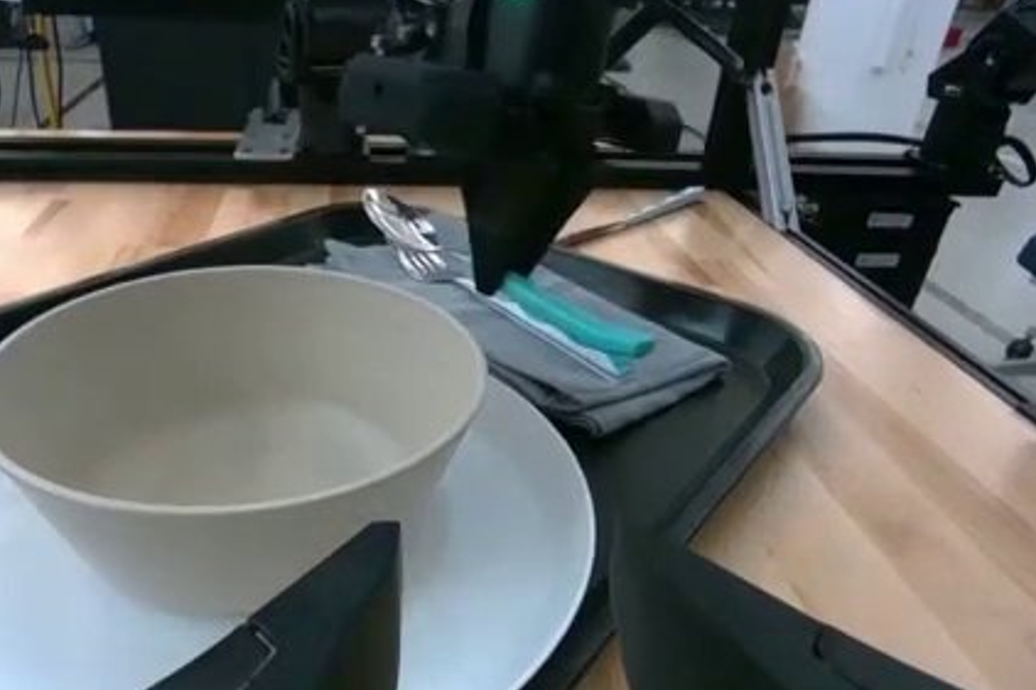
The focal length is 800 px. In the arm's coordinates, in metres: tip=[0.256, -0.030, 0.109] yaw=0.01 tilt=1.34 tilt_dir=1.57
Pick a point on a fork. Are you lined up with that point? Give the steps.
Fork: pixel (425, 263)
Where the gripper would land if lowered straight down: below the picture
Error right in the picture ~ -0.011 m
Error up in the picture ~ 0.404 m
Picture right, in the arm's axes = (cos(yaw), sin(yaw)) = (cos(0.01), sin(0.01)) = (1.000, 0.010)
Picture up, in the arm's axes = (-sin(yaw), cos(yaw)) = (-0.010, 1.000)
Move = error right * picture right + error up * picture up = -0.011 * (1.000, 0.010) + 0.404 * (-0.010, 1.000) = (-0.015, 0.404) m
Target = tip + move = (0.256, -0.030) + (-0.015, 0.404) = (0.241, 0.374) m
Distance to move = sqrt((-0.015)**2 + 0.404**2) = 0.404 m
Lined up (within 0.02 m)? 0.404 >= 0.02, so no
